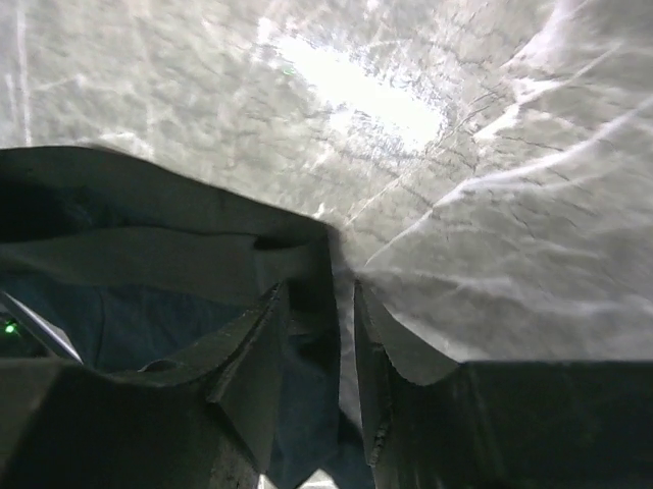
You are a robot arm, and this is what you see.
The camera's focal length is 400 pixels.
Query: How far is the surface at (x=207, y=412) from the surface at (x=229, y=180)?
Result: about 4.7 inches
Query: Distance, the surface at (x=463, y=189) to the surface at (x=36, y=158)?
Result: about 9.2 inches
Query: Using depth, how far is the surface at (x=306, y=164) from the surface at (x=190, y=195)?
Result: about 2.7 inches
